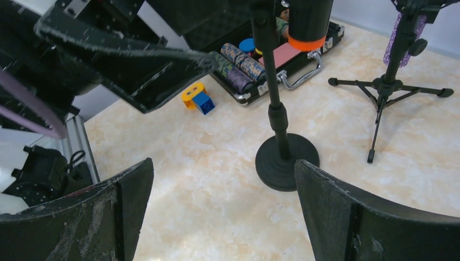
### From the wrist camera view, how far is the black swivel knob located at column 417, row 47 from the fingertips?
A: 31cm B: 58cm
A

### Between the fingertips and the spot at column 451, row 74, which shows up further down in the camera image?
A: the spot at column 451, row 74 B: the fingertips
B

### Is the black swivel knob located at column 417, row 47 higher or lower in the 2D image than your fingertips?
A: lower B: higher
B

